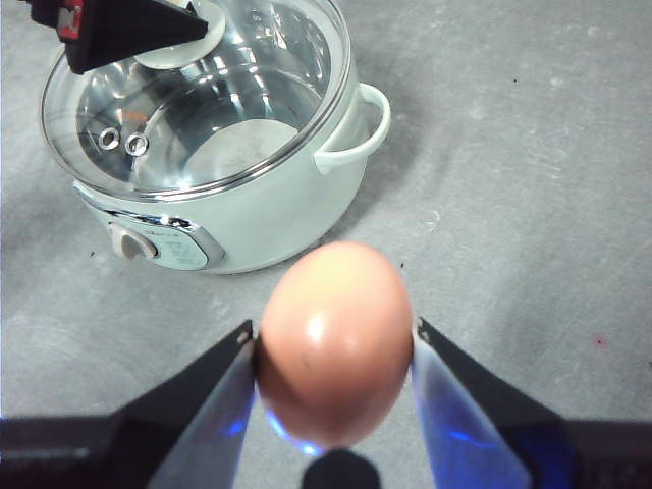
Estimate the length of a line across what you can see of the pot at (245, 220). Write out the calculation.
Actual span ≈ 21.8 cm
Opposite edges: (80, 196), (355, 72)
Span in pixels = √((355 − 80)² + (196 − 72)²) = 302 px
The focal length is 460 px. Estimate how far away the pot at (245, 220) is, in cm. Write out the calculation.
Distance = focal length × actual span ÷ span in pixels = 460 × 21.8 ÷ 302 = 33.2 cm
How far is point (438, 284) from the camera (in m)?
0.387
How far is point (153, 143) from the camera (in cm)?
44.4
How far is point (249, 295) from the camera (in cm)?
40.8
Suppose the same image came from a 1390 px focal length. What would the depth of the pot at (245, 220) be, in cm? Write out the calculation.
Distance = focal length × actual span ÷ span in pixels = 1390 × 21.8 ÷ 302 = 100.3 cm
